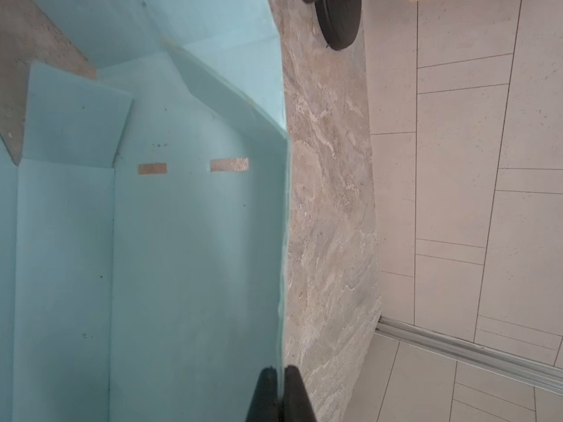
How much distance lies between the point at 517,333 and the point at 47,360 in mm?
787

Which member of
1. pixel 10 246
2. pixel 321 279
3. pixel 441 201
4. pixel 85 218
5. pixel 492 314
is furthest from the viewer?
pixel 492 314

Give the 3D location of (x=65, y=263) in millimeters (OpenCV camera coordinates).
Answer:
(-102, 23, 139)

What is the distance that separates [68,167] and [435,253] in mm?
654

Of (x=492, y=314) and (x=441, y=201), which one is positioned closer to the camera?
(x=441, y=201)

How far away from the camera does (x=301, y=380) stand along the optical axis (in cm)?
8.7

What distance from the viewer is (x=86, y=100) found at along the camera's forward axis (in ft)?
0.457

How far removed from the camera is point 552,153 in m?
0.462

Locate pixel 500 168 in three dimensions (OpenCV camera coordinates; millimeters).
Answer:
(358, -65, 503)

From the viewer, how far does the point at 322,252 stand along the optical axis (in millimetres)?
416

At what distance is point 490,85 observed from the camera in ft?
1.501

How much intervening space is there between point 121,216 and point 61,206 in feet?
0.086

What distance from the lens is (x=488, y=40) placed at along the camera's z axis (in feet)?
1.426

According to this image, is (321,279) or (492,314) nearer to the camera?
(321,279)

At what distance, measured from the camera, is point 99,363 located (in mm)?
152

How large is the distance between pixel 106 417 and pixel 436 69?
560mm

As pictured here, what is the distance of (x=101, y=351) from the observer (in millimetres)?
153

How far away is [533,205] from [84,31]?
24.71 inches

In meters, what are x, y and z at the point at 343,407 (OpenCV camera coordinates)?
(0.115, 0.345, 0.562)

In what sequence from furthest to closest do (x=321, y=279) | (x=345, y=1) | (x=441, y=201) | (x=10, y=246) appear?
(x=441, y=201), (x=321, y=279), (x=345, y=1), (x=10, y=246)

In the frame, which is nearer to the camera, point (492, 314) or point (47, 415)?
point (47, 415)

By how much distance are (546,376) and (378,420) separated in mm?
345

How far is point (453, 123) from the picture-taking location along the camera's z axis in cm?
50.3
